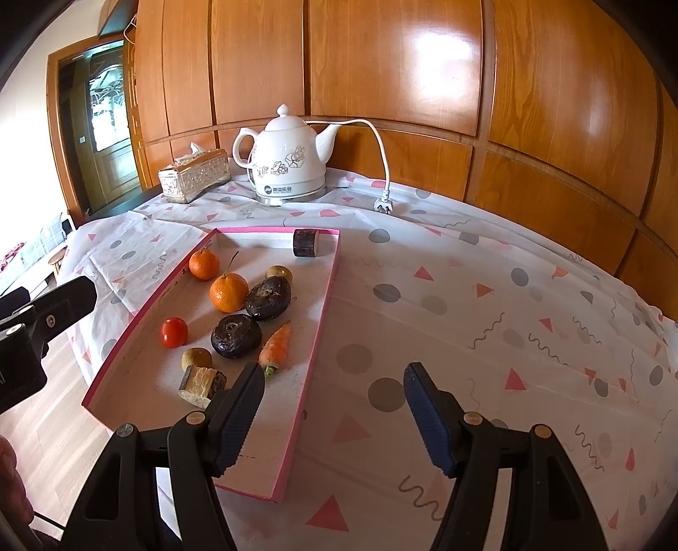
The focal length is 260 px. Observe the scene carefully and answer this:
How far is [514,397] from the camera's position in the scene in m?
0.18

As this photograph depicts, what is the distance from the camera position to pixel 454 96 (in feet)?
1.06

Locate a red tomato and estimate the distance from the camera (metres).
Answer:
[173,333], 0.206 metres

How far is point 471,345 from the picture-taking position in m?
0.23

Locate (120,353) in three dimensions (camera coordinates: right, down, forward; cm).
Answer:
(-20.3, 5.5, 18.3)

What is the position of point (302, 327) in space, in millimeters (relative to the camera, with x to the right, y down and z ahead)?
(-29, 30, 241)

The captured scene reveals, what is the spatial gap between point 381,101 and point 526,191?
32.4 cm

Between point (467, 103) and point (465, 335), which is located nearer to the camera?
point (465, 335)

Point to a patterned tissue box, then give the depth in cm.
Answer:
[195, 175], 52.5 cm

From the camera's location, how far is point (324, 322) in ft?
0.81

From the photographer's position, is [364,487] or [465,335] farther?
[465,335]

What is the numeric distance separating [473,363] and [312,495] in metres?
0.18

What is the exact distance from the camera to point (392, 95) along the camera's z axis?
1.252 feet

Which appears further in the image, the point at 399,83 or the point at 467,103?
the point at 399,83

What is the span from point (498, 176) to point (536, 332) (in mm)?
299

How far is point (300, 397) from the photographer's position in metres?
0.16

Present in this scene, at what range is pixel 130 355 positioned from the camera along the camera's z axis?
197 millimetres

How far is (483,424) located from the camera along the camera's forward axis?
0.217 feet

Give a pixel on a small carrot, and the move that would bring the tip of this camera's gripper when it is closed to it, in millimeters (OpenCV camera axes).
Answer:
(278, 347), offset (-45, 4, 71)

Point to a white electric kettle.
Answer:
[290, 163]

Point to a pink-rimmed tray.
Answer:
(321, 305)

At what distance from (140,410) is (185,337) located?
0.08 metres
